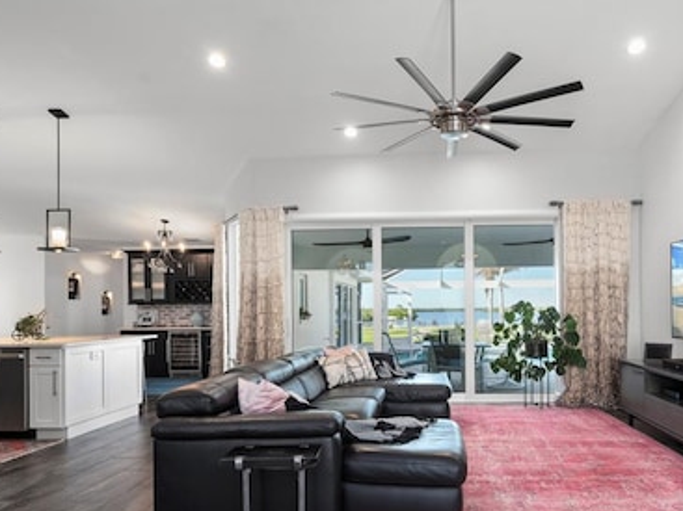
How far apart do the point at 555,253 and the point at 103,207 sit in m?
6.85

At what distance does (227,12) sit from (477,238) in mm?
3698

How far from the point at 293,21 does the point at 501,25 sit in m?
1.69

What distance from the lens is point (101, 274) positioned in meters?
10.9

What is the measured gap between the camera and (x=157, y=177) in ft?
24.6

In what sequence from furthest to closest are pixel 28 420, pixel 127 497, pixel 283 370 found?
pixel 28 420 > pixel 283 370 > pixel 127 497

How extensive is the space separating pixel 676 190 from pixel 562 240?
1.36 metres

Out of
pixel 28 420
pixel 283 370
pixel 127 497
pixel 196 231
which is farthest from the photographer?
pixel 196 231

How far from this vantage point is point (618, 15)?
4.04 meters

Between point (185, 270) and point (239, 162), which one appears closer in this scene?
point (239, 162)

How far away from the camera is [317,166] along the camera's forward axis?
6622 mm

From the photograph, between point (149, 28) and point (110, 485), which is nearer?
point (110, 485)

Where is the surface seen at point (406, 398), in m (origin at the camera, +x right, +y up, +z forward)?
(0.64, -1.37, 4.76)

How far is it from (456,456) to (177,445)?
144 centimetres

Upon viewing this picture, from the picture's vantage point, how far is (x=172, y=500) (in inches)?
107

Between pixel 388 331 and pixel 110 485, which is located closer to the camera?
pixel 110 485

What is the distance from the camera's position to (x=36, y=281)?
34.3ft

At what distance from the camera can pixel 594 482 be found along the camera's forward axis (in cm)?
317

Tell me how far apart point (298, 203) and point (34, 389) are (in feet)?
10.9

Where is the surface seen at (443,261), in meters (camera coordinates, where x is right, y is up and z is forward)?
(1.34, -0.08, 6.46)

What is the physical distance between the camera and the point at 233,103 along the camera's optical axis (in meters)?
5.59

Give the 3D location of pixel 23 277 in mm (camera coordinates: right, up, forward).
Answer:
(-5674, -465, 10381)

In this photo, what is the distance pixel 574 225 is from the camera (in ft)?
19.2
